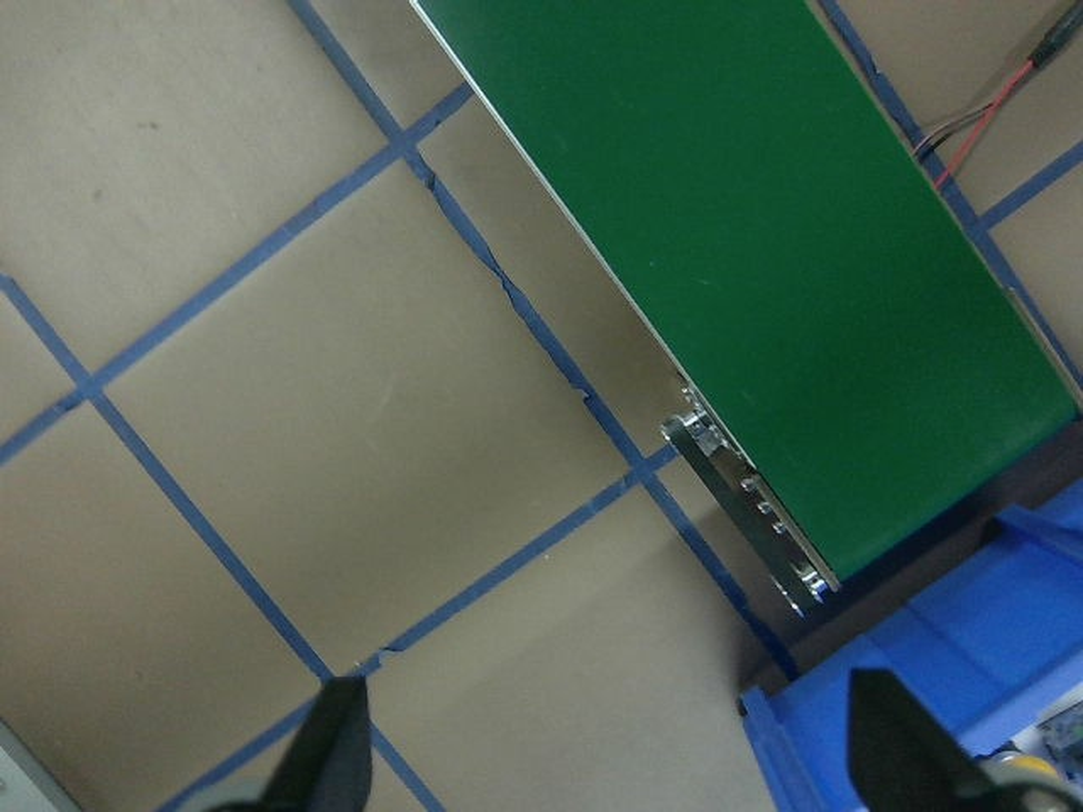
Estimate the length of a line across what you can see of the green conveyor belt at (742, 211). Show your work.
Actual size ~ 14.9 cm
Opposite edges: (628, 295), (879, 111)
Apparent size = sqrt((879 - 628)**2 + (295 - 111)**2) = 311 px
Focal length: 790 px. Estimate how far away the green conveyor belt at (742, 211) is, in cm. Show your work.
Depth = focal length * actual size / apparent size = 790 * 14.9 / 311 = 37.8 cm
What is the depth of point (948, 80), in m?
0.444
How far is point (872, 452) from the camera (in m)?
0.401
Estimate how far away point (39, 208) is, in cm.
46.2
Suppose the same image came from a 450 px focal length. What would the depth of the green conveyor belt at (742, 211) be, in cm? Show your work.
Depth = focal length * actual size / apparent size = 450 * 14.9 / 311 = 21.6 cm
